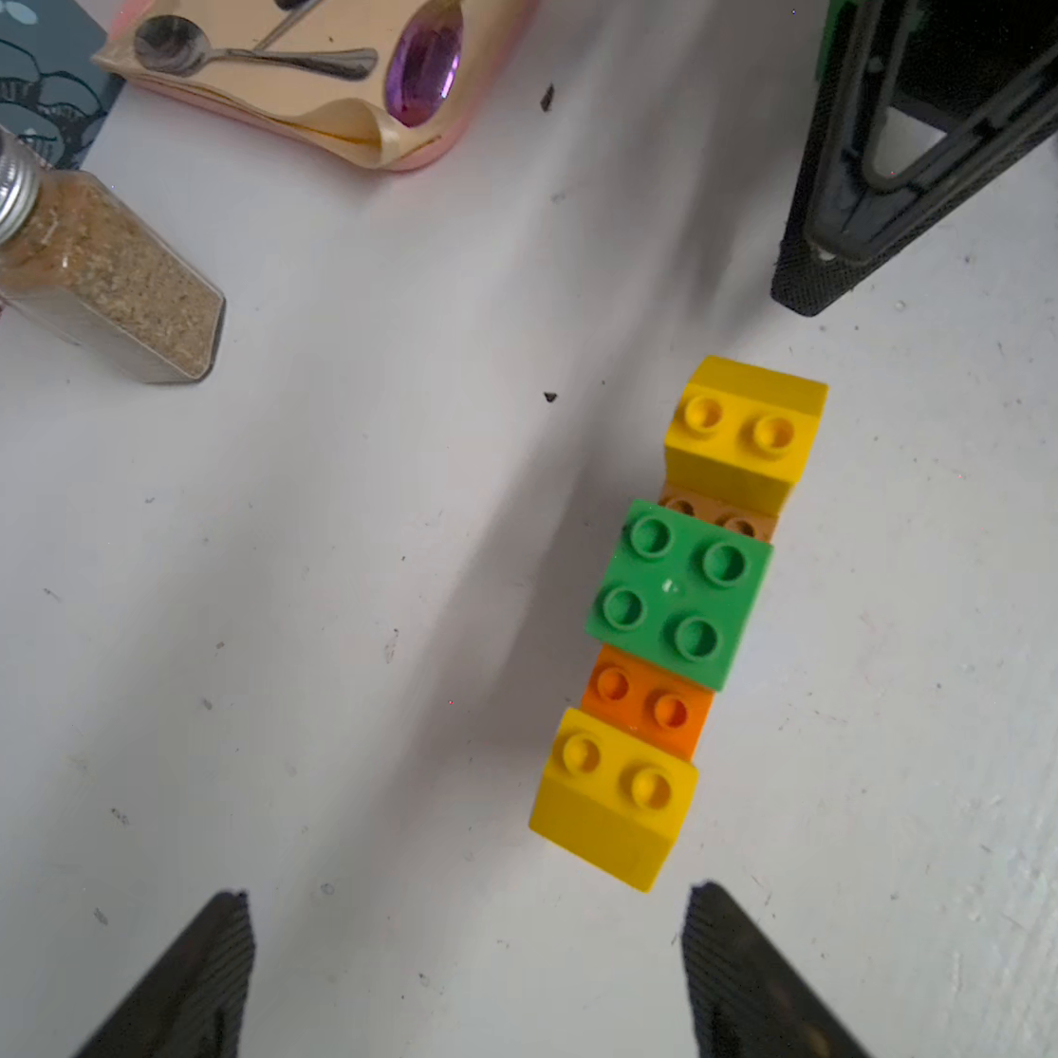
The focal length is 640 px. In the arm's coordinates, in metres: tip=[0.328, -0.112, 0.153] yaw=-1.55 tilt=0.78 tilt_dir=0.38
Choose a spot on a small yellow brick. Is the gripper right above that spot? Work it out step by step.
Small yellow brick: pixel (616, 792)
Going straight down, the gripper lands at: (547, 845)
Gap right in the picture ≈ 0.018 m
Gap up in the picture ≈ 0.012 m
Picture right, in the arm's axes = (cos(yaw), sin(yaw)) = (cos(-1.55), sin(-1.55)) = (0.021, -1.000)
Picture up, in the arm's axes = (-sin(yaw), cos(yaw)) = (1.000, 0.021)
Move = gap right × picture right + gap up × picture up = 0.018 × (0.021, -1.000) + 0.012 × (1.000, 0.021) = (0.012, -0.018) m
Target = tip + move = (0.328, -0.112) + (0.012, -0.018) = (0.340, -0.130) m
Length of the move = √(0.012² + (-0.018)²) = 0.022 m
Lined up (within 0.02 m)? 0.022 ≥ 0.02, so no
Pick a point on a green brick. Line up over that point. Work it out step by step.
Green brick: pixel (685, 575)
Going straight down, the gripper lands at: (547, 845)
Gap right in the picture ≈ 0.036 m
Gap up in the picture ≈ 0.055 m
Picture right, in the arm's axes = (cos(yaw), sin(yaw)) = (cos(-1.55), sin(-1.55)) = (0.021, -1.000)
Picture up, in the arm's axes = (-sin(yaw), cos(yaw)) = (1.000, 0.021)
Move = gap right × picture right + gap up × picture up = 0.036 × (0.021, -1.000) + 0.055 × (1.000, 0.021) = (0.056, -0.035) m
Target = tip + move = (0.328, -0.112) + (0.056, -0.035) = (0.384, -0.147) m
Length of the move = √(0.056² + (-0.035)²) = 0.066 m
Already lined up (within 0.02 m)? 0.066 ≥ 0.02, so no
